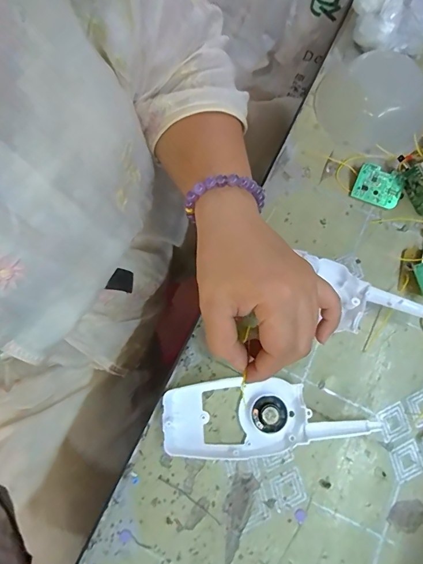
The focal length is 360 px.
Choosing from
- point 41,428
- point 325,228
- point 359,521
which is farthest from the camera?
point 41,428

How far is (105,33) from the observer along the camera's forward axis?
227 millimetres

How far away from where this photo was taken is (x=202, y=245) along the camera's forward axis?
0.799ft

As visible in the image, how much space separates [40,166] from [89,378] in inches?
10.52

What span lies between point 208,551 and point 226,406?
0.339 feet

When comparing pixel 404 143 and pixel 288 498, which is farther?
pixel 404 143

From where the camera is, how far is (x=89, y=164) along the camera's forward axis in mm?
243

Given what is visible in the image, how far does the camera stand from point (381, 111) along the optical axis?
13.16 inches

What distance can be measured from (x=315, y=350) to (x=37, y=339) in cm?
23.3

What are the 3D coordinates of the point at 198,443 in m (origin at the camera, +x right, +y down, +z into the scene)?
(-0.010, 0.127, 0.283)

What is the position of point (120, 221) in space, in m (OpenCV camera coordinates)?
(-0.076, -0.050, 0.298)

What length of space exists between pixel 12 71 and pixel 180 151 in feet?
0.393

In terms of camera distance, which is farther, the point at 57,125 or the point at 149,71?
the point at 149,71

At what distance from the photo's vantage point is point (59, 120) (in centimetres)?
21.1

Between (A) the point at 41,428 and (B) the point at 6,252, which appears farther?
(A) the point at 41,428

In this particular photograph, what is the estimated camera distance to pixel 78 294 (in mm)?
299

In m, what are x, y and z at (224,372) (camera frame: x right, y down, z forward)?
(0.011, 0.075, 0.298)

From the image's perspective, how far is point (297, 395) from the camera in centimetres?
28.6

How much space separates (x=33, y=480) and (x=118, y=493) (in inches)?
6.46

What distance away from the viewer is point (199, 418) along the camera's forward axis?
28.7 centimetres

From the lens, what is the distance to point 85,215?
0.865 ft

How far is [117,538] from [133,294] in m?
0.207

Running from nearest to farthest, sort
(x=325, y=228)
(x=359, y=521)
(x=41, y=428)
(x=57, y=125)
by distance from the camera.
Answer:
(x=57, y=125) → (x=359, y=521) → (x=325, y=228) → (x=41, y=428)
